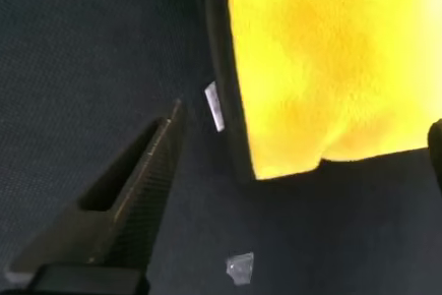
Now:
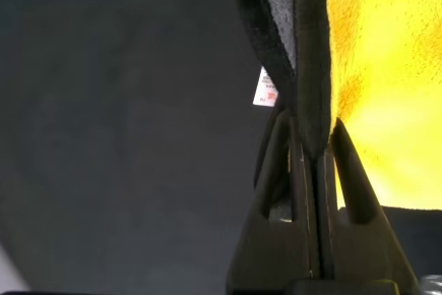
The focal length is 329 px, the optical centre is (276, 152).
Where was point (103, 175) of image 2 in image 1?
out of view
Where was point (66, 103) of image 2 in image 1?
out of view
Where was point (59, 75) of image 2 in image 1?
out of view
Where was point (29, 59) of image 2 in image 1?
out of view
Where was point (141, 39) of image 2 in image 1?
out of view
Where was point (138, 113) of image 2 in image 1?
out of view
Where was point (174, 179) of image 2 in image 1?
out of view
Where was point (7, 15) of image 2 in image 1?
out of view
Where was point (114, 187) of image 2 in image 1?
out of view
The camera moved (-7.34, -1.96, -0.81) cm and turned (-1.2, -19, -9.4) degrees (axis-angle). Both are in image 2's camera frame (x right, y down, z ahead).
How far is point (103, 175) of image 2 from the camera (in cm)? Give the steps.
In image 1: out of view, so can't triangulate
Estimated depth ≈ 23.2 cm
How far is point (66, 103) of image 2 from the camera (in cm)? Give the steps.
In image 1: out of view, so can't triangulate
Estimated depth ≈ 21.4 cm
